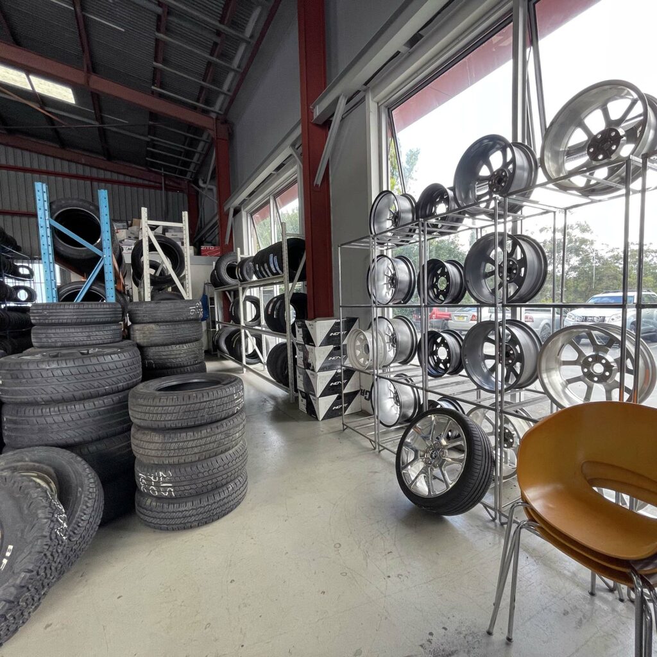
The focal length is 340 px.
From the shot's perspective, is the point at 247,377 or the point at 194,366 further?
the point at 247,377

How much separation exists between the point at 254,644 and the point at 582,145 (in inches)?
115

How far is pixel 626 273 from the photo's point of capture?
4.69 feet

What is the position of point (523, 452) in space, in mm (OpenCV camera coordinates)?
(750, 474, 1291)

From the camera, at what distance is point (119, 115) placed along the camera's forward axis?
880cm

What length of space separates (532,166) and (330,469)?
8.35 ft

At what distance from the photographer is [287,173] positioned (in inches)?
235

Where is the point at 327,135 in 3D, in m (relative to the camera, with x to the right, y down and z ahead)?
(-0.01, -2.52, 4.39)

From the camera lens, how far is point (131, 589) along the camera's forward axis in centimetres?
160

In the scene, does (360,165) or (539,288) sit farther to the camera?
(360,165)

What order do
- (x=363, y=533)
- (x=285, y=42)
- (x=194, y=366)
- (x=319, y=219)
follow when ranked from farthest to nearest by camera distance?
(x=285, y=42) → (x=319, y=219) → (x=194, y=366) → (x=363, y=533)

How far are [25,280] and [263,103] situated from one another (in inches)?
301

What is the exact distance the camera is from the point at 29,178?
34.8ft

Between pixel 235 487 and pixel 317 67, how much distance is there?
15.4 feet

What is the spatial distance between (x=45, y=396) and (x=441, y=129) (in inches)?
152

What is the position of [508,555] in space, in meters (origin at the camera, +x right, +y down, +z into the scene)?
(0.67, 0.85, 1.25)

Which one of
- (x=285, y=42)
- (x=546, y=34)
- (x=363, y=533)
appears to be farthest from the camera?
(x=285, y=42)

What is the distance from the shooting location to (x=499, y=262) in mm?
2115

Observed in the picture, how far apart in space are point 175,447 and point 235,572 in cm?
73

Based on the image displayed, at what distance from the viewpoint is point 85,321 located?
280cm

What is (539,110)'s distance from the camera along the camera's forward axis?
2.45 metres

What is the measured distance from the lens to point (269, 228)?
748 cm

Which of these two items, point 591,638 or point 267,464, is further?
point 267,464
